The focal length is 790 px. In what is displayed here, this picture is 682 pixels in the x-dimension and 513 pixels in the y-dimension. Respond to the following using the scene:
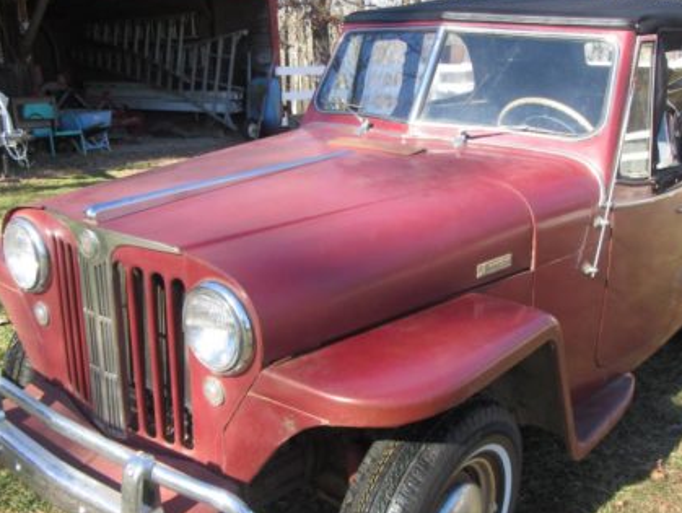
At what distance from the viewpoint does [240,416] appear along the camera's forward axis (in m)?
2.05

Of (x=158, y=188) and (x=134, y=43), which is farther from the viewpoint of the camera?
(x=134, y=43)

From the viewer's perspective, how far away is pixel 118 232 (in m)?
2.26

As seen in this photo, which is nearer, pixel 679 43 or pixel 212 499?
pixel 212 499

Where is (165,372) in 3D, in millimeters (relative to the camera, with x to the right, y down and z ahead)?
(-515, 339, 2284)

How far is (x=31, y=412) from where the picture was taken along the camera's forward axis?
7.45 ft

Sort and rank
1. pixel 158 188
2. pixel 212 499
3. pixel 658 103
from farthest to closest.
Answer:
1. pixel 658 103
2. pixel 158 188
3. pixel 212 499

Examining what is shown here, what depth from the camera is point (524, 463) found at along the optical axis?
3241 mm

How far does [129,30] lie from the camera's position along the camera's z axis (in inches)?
623

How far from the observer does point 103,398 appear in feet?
8.09

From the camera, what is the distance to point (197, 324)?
6.71 ft

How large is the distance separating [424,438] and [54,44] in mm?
16784

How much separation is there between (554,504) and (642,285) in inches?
38.6

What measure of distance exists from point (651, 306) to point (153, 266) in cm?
227

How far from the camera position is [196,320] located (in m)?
2.05

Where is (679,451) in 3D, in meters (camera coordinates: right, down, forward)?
(1.48, 0.85, 3.40)

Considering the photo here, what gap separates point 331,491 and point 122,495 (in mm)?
729

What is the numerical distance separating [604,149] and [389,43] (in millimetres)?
1141

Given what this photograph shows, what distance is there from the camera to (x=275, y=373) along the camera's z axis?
77.5 inches

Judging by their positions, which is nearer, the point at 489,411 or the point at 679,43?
the point at 489,411

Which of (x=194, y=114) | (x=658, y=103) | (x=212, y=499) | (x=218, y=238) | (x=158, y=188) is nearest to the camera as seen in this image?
(x=212, y=499)

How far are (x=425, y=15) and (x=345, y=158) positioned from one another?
2.80 ft

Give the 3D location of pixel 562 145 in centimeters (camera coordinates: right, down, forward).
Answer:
(85, -42, 306)
